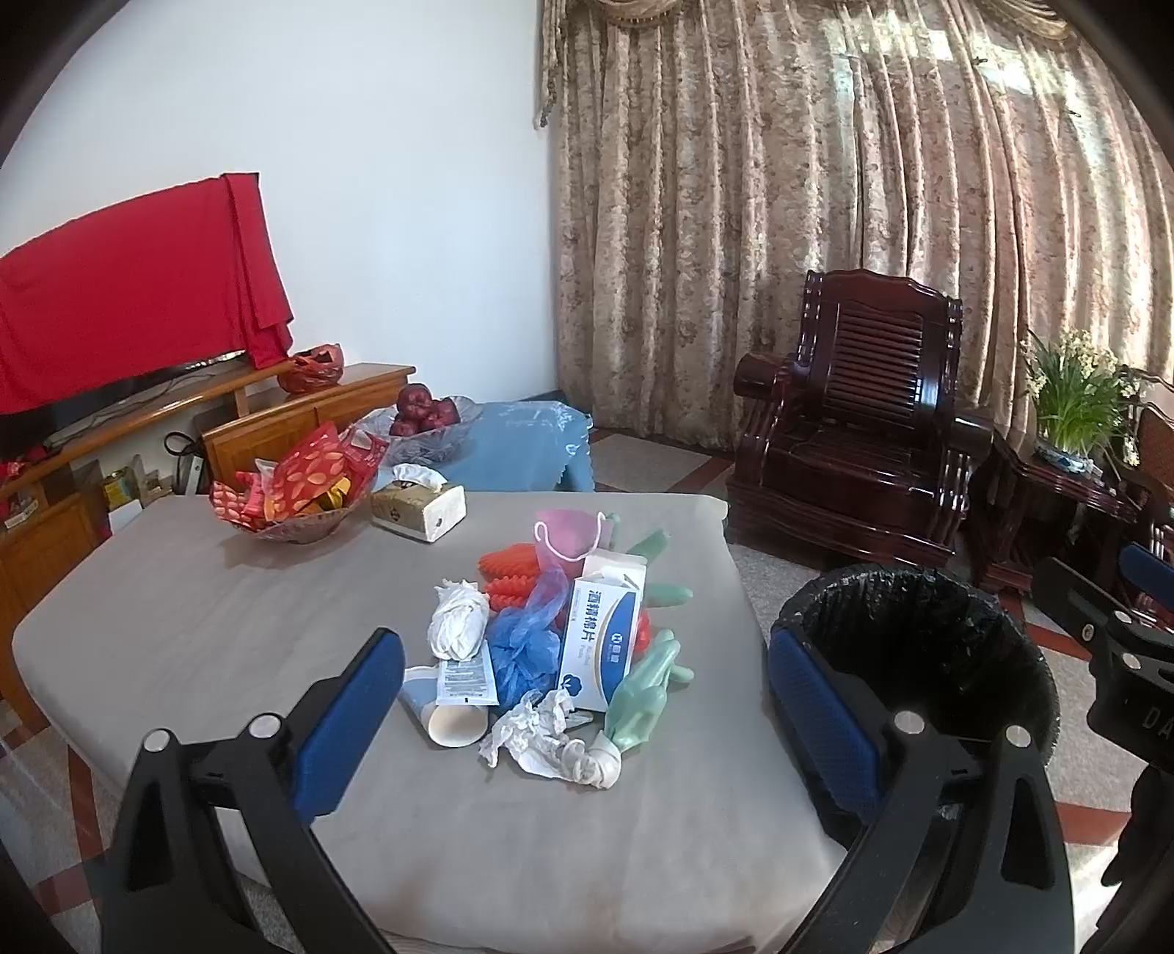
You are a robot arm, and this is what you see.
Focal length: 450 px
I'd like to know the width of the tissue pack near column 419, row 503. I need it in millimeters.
75 millimeters.

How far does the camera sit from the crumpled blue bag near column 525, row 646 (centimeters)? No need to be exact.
34 centimeters.

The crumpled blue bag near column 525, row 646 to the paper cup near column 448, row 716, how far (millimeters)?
83 millimeters.

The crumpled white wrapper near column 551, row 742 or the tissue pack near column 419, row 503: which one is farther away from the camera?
The tissue pack.

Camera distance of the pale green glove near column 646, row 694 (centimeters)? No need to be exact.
30 centimeters.

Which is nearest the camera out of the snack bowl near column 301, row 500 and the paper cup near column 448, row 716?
The paper cup.

